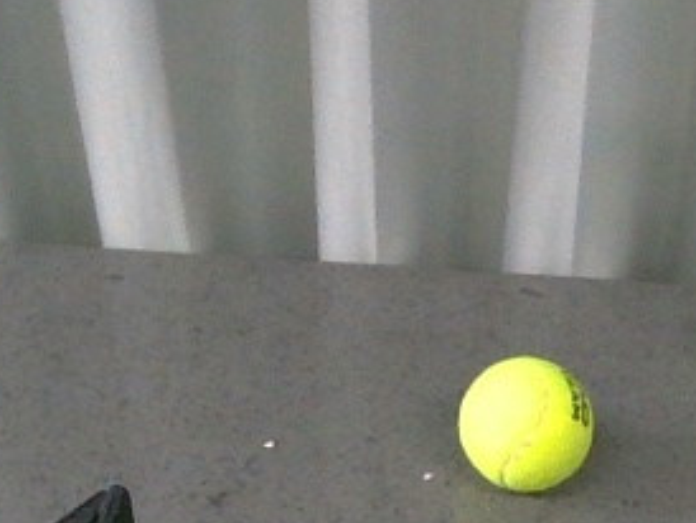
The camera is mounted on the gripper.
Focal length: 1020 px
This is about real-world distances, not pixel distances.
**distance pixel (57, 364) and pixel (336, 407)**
approximately 6.6 inches

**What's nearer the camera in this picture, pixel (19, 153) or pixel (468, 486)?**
pixel (468, 486)

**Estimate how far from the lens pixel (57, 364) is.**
approximately 23.9 inches

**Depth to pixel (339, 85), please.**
approximately 25.5 inches

